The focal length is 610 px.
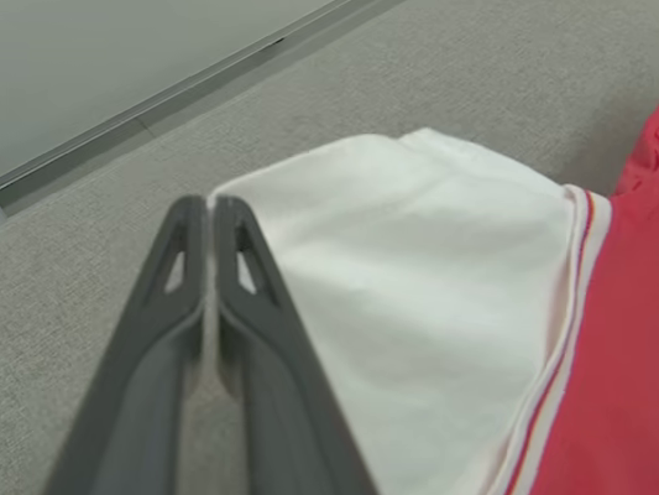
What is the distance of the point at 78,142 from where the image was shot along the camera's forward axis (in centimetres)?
66.0

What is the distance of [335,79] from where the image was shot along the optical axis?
15.69 inches

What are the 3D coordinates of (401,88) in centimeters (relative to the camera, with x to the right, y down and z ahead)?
(4.6, -10.3, 40.0)

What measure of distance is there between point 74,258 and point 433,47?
29.6 cm

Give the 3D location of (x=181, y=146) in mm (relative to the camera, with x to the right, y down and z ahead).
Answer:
(-84, -58, 336)

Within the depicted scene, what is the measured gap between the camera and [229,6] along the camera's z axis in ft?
2.418

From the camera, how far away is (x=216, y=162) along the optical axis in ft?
1.069

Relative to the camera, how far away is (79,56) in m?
0.586

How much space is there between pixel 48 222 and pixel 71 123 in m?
0.407

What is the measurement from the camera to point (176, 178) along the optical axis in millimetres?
313

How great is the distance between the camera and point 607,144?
1.323 feet

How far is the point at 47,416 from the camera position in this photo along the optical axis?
22.3 cm

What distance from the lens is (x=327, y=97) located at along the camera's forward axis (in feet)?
1.254

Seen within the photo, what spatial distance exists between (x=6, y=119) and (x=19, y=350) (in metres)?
0.418

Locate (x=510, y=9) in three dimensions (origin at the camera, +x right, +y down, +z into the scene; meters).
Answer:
(0.139, -0.187, 0.494)

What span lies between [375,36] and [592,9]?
0.631ft
